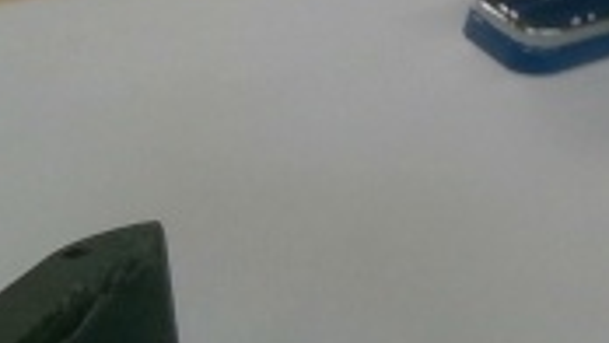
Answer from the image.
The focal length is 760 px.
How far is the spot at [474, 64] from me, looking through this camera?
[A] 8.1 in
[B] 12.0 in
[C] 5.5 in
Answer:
B
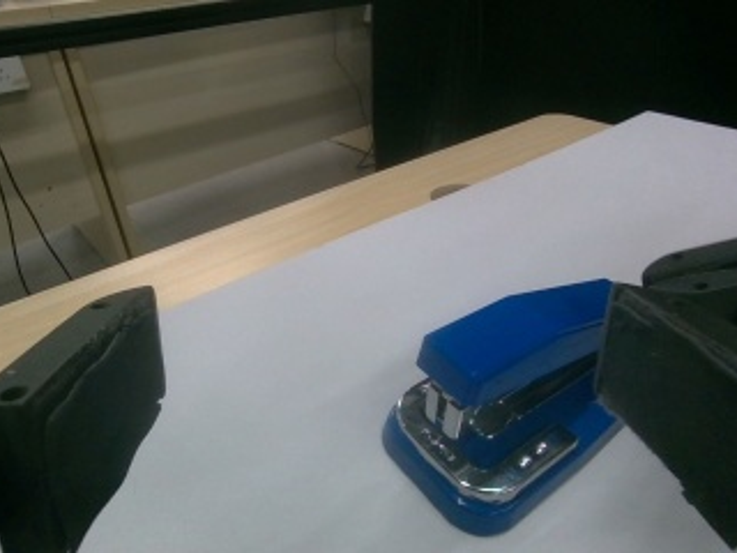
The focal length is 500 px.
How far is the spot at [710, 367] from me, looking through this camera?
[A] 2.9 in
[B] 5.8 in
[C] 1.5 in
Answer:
A
